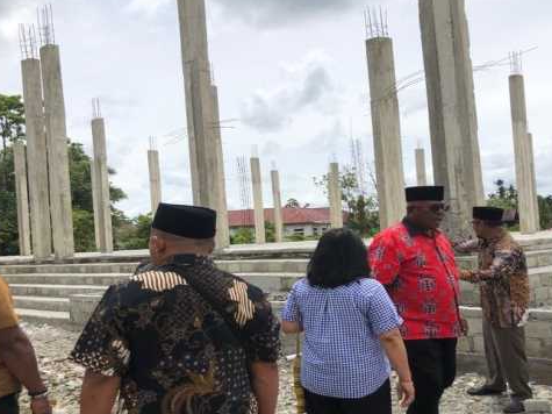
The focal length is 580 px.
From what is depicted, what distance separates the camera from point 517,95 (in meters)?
14.4

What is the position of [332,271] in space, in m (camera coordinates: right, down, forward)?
(0.26, 0.29, 2.58)

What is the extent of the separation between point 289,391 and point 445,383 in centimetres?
213

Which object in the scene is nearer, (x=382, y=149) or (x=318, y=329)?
(x=318, y=329)

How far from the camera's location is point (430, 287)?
10.8 ft

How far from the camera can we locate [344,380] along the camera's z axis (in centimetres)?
249

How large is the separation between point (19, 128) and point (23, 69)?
16949mm

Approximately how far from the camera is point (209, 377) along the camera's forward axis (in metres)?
1.76

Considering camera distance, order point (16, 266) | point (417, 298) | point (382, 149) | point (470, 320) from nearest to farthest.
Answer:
point (417, 298) < point (470, 320) < point (382, 149) < point (16, 266)

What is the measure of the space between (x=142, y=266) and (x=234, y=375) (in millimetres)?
758

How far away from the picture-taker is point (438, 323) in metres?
3.24

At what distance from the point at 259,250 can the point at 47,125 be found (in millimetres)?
6987

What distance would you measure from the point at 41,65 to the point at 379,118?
8.00 meters

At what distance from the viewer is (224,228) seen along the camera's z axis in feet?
35.3

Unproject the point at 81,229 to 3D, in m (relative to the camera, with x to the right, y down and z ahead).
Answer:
(-8.26, 1.00, 25.93)

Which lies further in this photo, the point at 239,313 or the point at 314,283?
the point at 314,283

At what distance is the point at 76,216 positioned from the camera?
2534 cm

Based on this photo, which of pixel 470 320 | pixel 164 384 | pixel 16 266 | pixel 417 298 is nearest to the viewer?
pixel 164 384

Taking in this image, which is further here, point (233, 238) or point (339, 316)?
point (233, 238)

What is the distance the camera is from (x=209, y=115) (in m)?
10.3

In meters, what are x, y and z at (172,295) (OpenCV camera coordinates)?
(-0.30, 0.26, 1.75)

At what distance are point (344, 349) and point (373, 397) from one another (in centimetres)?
25

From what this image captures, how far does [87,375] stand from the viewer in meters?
1.76
